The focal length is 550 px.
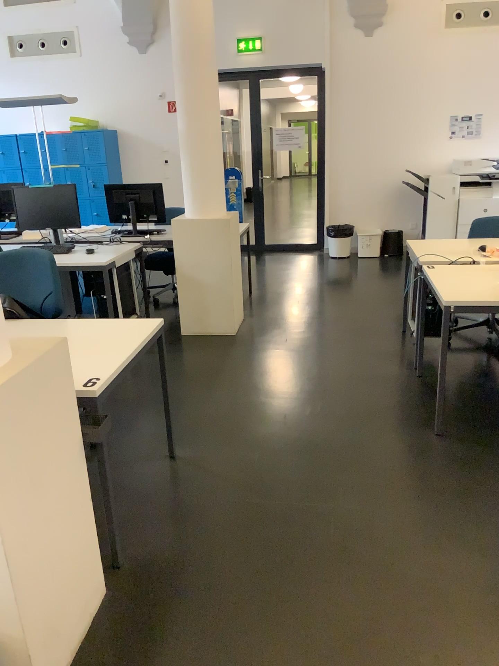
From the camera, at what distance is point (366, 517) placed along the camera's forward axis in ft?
7.47

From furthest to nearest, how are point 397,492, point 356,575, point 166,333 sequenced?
point 166,333
point 397,492
point 356,575

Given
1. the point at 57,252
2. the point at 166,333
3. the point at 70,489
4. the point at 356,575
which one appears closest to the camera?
the point at 70,489

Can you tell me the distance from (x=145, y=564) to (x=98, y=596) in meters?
0.22

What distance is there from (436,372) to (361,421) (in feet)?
1.59

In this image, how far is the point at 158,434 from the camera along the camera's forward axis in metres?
3.03

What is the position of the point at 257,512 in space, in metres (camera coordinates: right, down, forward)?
(0.04, 0.79, 2.34)

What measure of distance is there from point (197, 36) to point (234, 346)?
2306 millimetres

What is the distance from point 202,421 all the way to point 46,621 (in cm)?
164

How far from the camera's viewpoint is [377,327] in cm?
458

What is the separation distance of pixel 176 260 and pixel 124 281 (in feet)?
1.54

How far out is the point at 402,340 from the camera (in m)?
4.14

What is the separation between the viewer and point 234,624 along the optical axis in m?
1.79

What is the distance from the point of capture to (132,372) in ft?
12.8

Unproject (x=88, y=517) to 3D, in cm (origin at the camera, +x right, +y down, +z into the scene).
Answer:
(-54, 64, 185)

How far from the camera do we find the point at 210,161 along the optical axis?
14.2 feet

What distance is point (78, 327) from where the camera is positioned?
2.46m

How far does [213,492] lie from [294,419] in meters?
0.79

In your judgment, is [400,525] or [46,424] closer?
[46,424]

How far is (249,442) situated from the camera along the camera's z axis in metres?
2.90

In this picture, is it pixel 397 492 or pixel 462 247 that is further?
pixel 462 247

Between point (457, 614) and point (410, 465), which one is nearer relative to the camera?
point (457, 614)

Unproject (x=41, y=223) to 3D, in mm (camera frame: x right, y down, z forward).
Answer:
(-1727, -850, 4617)
